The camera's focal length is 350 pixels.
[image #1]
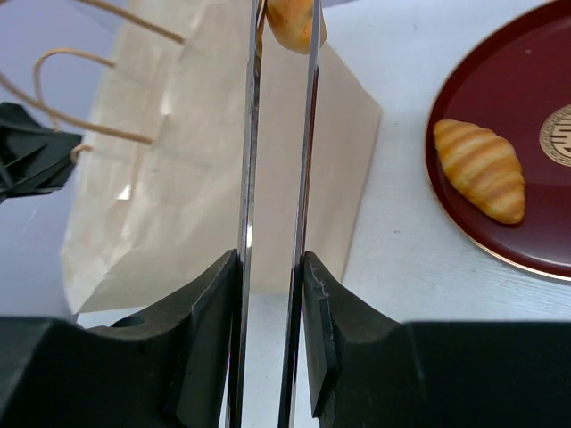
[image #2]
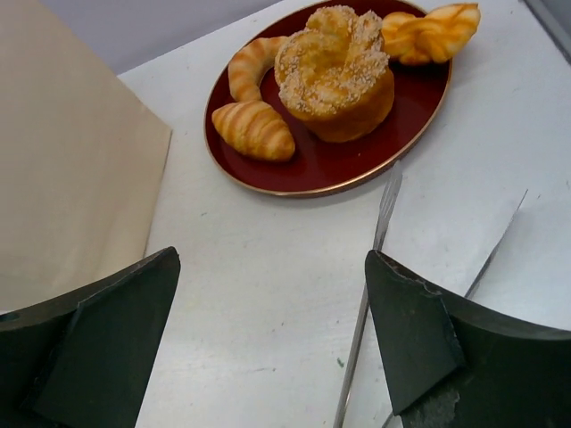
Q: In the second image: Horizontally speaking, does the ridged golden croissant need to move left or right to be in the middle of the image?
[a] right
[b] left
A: [b] left
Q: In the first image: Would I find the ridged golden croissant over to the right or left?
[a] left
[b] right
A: [b] right
